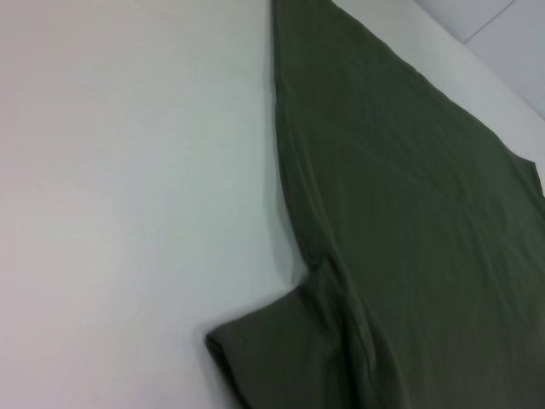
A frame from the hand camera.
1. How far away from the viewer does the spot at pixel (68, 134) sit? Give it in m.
0.241
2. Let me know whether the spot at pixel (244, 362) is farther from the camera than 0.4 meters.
no
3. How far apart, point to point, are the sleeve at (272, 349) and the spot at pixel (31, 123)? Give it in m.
0.151
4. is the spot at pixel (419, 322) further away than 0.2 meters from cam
yes
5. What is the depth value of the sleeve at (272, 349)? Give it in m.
0.251
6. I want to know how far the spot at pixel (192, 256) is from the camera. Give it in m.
0.249
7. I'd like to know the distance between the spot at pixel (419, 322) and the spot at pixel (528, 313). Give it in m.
0.187
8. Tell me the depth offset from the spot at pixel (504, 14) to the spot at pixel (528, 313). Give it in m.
-0.444
